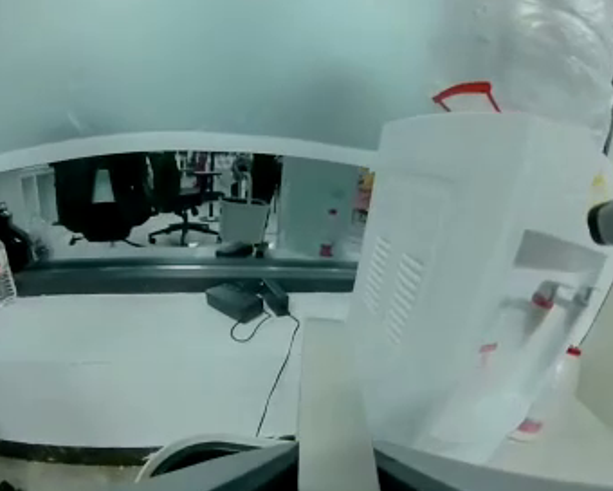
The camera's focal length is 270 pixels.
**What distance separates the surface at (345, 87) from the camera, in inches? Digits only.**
29.7

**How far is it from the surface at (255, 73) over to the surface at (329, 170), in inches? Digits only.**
18.6

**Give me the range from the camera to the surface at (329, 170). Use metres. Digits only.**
1.078

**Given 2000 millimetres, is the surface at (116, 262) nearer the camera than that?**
Yes

